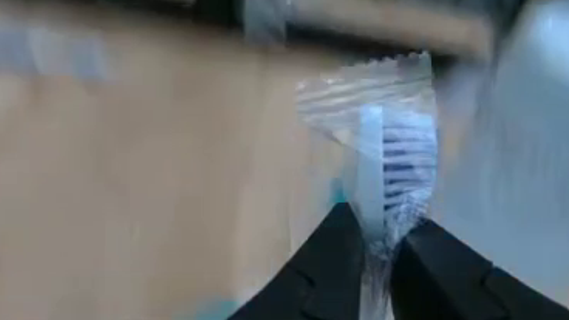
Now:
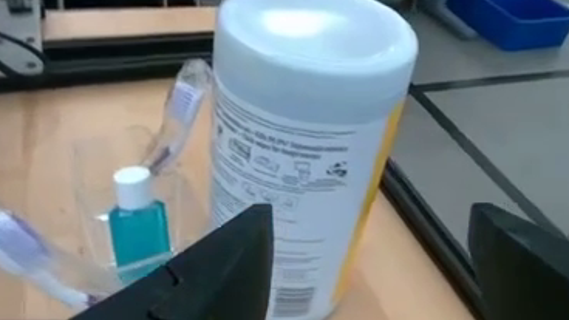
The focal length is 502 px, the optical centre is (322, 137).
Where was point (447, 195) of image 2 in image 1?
out of view
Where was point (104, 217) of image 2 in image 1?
[312, 189]
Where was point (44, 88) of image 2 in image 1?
[281, 59]
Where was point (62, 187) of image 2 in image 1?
[282, 151]
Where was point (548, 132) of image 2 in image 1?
out of view
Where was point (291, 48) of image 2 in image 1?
out of view
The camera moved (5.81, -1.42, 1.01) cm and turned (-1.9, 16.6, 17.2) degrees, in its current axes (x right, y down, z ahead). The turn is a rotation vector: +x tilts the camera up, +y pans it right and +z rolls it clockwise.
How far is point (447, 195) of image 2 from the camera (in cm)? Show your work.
Match in image 1: out of view, so can't triangulate
Estimated depth ≈ 179.1 cm
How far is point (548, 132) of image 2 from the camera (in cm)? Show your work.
Match in image 1: out of view, so can't triangulate
Estimated depth ≈ 226.2 cm
